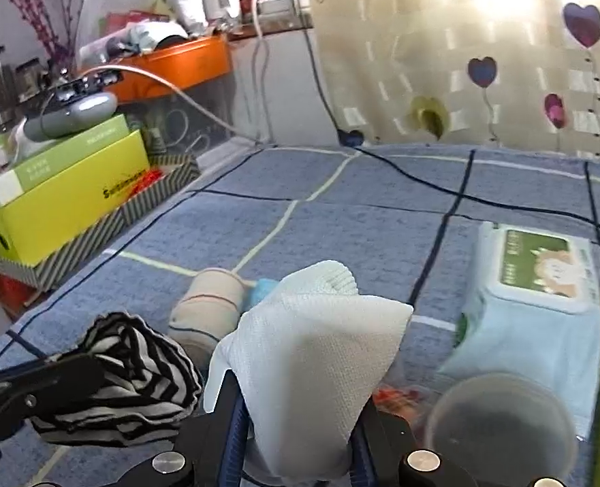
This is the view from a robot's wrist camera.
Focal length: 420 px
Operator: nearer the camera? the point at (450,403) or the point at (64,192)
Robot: The point at (450,403)
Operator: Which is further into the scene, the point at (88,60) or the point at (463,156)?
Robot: The point at (88,60)
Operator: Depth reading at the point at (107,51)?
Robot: 647 millimeters
